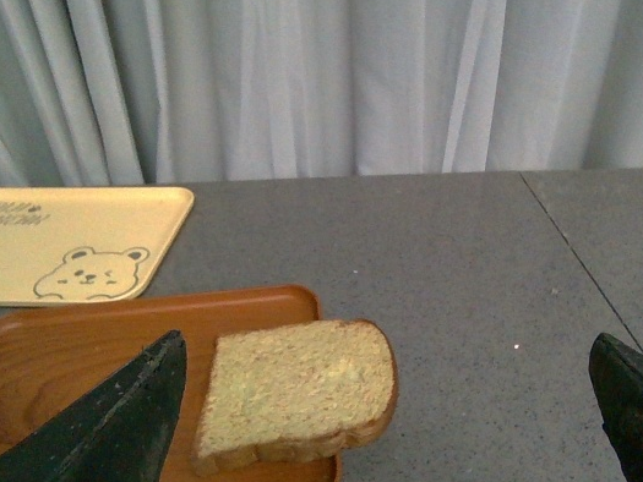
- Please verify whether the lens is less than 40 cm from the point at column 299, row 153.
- no
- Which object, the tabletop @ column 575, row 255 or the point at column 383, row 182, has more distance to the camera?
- the point at column 383, row 182
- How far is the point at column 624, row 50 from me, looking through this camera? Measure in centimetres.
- 61.8 cm
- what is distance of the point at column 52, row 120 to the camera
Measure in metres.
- 0.641 m
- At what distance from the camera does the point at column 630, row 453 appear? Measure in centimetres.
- 8.4 cm
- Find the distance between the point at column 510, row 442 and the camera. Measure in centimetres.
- 34.2 cm
